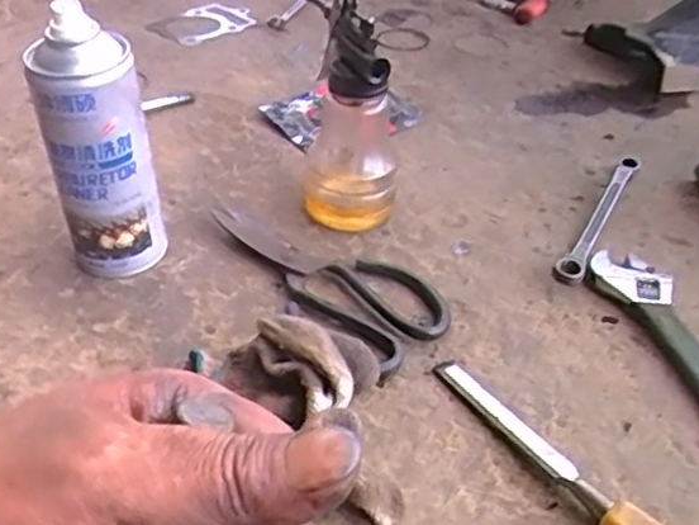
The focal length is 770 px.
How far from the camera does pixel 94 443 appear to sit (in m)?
0.19

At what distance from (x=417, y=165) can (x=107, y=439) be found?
1.731ft

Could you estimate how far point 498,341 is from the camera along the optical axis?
521 mm

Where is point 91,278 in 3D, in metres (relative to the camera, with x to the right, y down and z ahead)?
(-0.184, 0.011, 0.546)

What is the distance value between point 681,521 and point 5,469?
14.06 inches

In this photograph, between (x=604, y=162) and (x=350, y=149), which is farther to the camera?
(x=604, y=162)

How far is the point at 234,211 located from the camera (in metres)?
0.60

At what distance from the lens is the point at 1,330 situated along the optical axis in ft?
1.66

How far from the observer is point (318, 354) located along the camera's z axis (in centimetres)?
42.6

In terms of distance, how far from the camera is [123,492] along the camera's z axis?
0.18m

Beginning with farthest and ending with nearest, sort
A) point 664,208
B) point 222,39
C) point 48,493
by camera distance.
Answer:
point 222,39 > point 664,208 > point 48,493

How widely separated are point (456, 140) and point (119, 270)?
361mm

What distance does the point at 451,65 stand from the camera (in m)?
0.87

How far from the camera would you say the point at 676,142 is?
2.461 feet

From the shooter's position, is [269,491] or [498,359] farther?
[498,359]

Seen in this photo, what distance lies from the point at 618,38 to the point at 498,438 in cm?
68.6

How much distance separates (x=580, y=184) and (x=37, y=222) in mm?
458

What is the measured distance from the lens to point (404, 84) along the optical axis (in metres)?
0.80

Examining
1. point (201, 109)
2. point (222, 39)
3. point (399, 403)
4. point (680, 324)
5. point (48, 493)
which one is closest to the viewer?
point (48, 493)

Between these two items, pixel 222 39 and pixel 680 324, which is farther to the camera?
pixel 222 39

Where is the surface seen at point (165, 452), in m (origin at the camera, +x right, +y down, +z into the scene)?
(-0.045, 0.046, 0.187)

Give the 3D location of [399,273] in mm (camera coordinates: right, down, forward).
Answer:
(36, 8, 560)

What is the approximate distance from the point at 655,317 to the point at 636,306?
0.60 inches
